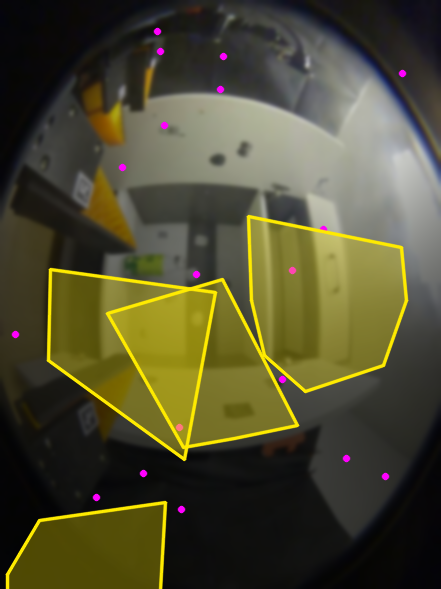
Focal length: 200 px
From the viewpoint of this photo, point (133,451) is 664 mm away.
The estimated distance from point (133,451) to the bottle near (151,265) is 927 mm.
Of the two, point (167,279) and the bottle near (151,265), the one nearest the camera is the bottle near (151,265).
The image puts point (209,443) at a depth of 152 mm.
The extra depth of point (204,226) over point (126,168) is 410 mm.
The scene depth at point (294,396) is 246 mm.
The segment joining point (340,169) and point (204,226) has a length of 1631 mm.
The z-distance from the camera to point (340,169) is 1183 mm.
